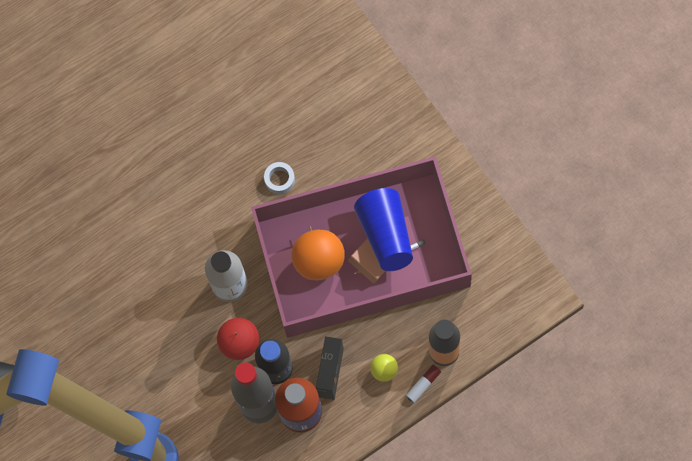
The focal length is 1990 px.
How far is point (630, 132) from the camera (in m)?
4.190
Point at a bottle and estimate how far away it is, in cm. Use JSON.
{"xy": [298, 405], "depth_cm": 297.2}
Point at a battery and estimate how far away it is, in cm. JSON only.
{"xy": [423, 383], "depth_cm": 307.8}
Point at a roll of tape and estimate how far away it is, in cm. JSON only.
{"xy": [274, 168], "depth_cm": 319.2}
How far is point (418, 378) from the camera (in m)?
3.099
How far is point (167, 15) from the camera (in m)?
3.290
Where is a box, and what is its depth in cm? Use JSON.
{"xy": [329, 367], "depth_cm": 304.0}
